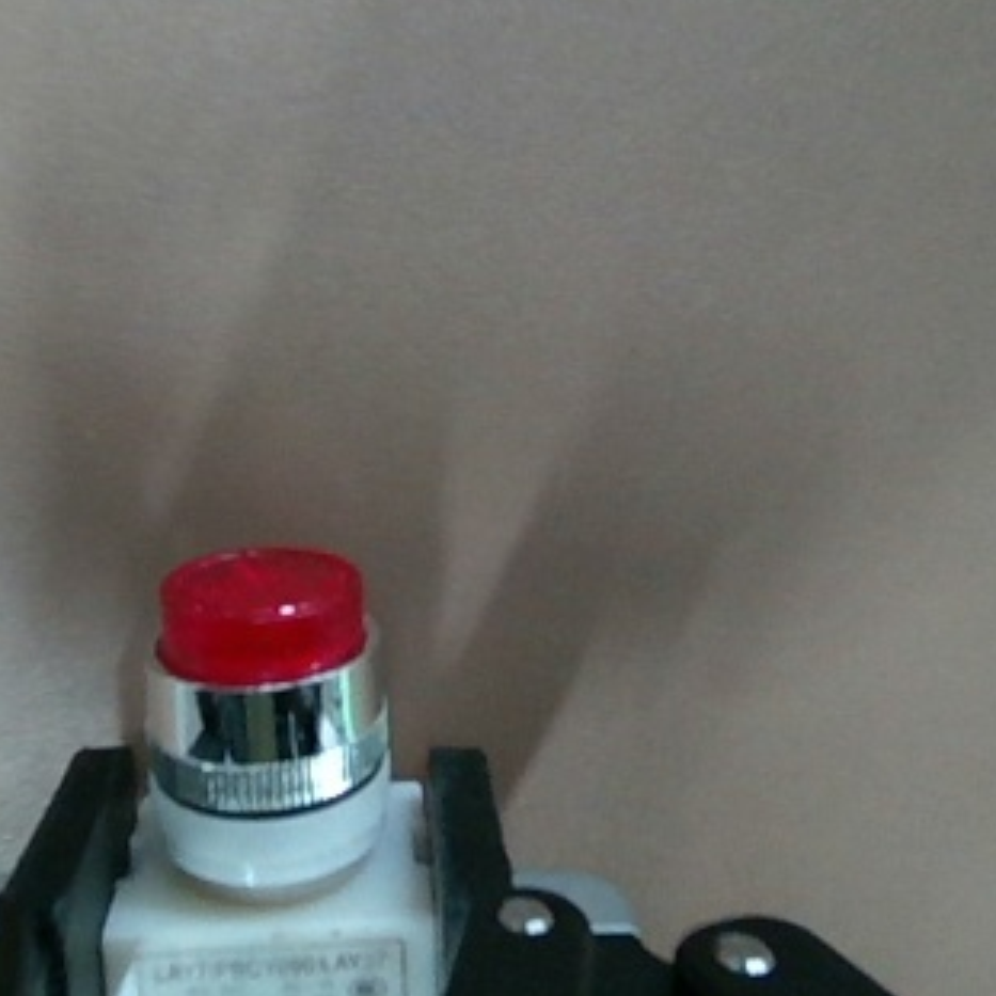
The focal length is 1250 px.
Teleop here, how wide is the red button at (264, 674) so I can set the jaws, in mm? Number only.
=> 23
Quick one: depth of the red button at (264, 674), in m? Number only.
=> 0.131
